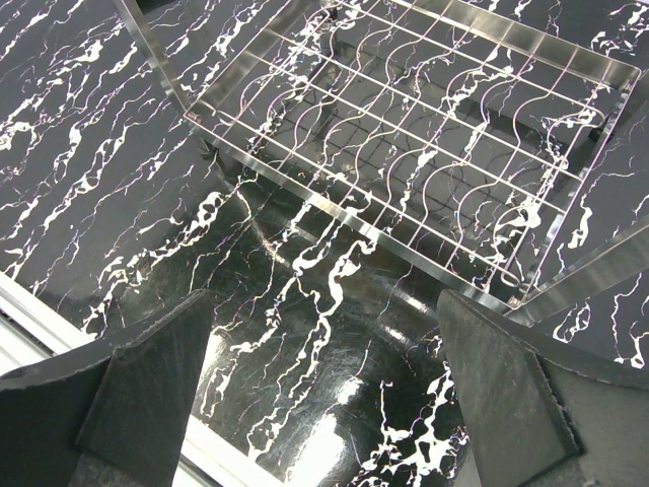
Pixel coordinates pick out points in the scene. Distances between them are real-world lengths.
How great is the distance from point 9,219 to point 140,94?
219mm

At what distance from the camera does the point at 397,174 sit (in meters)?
0.447

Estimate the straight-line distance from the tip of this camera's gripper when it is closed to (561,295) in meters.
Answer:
0.190

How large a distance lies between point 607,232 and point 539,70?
0.218 metres

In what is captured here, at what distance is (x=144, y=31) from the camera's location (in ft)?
1.052

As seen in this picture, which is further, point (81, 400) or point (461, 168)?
point (461, 168)

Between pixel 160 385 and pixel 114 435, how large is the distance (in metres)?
0.022

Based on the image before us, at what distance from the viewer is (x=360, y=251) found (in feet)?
1.373

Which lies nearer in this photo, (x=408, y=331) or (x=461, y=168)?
(x=408, y=331)

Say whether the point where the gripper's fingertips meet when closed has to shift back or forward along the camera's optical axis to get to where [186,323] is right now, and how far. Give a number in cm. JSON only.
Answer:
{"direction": "back", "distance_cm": 2.7}

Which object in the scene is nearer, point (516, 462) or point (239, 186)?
point (516, 462)

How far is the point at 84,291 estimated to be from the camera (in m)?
0.426

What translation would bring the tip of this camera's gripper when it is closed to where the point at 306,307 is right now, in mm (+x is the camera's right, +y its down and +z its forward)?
(-20, 41, 252)

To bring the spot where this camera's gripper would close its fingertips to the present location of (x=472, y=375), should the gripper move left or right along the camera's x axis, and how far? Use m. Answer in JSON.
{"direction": "right", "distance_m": 0.043}

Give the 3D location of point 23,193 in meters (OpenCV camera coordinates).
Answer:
(-0.370, -0.066, 0.477)

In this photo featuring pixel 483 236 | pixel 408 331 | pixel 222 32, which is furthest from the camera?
pixel 222 32

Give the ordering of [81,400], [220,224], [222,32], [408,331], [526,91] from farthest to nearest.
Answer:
[222,32] > [526,91] > [220,224] > [408,331] > [81,400]

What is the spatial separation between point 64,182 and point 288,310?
1.065ft

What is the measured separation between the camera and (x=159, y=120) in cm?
50.1

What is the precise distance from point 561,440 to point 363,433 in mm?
315

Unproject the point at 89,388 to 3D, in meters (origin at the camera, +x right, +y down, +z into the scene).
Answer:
(-0.045, 0.026, 0.074)

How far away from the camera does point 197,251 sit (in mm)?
433

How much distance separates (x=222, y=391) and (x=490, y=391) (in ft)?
1.076

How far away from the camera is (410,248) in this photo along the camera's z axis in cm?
39.6

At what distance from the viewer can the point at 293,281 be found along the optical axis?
412 mm

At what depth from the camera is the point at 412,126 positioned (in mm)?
468

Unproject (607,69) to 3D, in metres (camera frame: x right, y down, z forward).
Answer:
(0.320, -0.204, 0.449)
